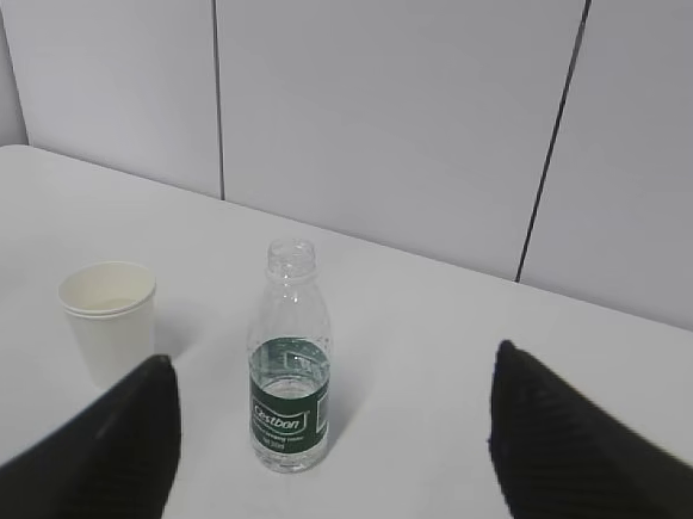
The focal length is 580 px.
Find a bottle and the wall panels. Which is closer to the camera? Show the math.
Bottle: pixel (290, 358), depth ≈ 38.6 cm
Wall panels: pixel (387, 119), depth ≈ 67.0 cm
Compare the depths: 38.6 < 67.0
Answer: bottle
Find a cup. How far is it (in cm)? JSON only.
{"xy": [109, 317], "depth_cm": 45.7}
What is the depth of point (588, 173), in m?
0.597
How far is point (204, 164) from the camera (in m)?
0.832
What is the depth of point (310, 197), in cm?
77.2
